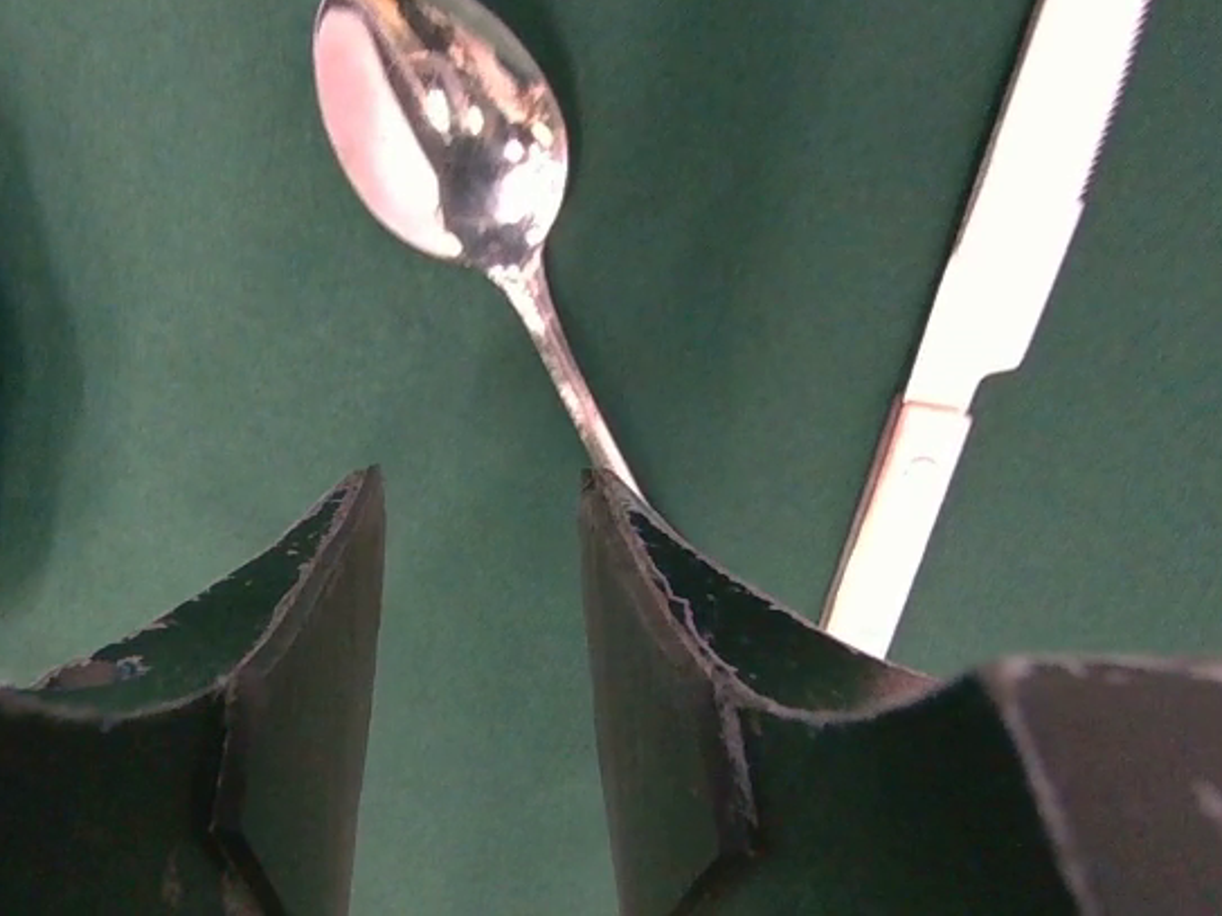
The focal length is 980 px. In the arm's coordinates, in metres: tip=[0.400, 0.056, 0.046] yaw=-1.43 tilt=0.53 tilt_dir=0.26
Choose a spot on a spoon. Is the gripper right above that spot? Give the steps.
Spoon: pixel (444, 127)
Going straight down, the gripper lands at: (494, 407)
Offset right in the image ≈ -0.006 m
Offset up in the image ≈ 0.053 m
Image right, in the arm's axes = (cos(yaw), sin(yaw)) = (cos(-1.43), sin(-1.43)) = (0.140, -0.990)
Image up, in the arm's axes = (-sin(yaw), cos(yaw)) = (0.990, 0.140)
Move = offset right * image right + offset up * image up = -0.006 * (0.140, -0.990) + 0.053 * (0.990, 0.140) = (0.052, 0.013) m
Goal = tip + move = (0.400, 0.056) + (0.052, 0.013) = (0.452, 0.069) m
Length of the move = sqrt(0.052^2 + 0.013^2) = 0.054 m
Lined up (within 0.02 m)? 0.054 >= 0.02, so no
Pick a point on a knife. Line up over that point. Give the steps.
Knife: pixel (1088, 21)
Going straight down, the gripper lands at: (494, 407)
Offset right in the image ≈ 0.090 m
Offset up in the image ≈ 0.068 m
Image right, in the arm's axes = (cos(yaw), sin(yaw)) = (cos(-1.43), sin(-1.43)) = (0.140, -0.990)
Image up, in the arm's axes = (-sin(yaw), cos(yaw)) = (0.990, 0.140)
Move = offset right * image right + offset up * image up = 0.090 * (0.140, -0.990) + 0.068 * (0.990, 0.140) = (0.080, -0.080) m
Goal = tip + move = (0.400, 0.056) + (0.080, -0.080) = (0.480, -0.024) m
Length of the move = sqrt(0.080^2 + (-0.080)^2) = 0.113 m
Lined up before the move (within 0.02 m)? 0.113 >= 0.02, so no
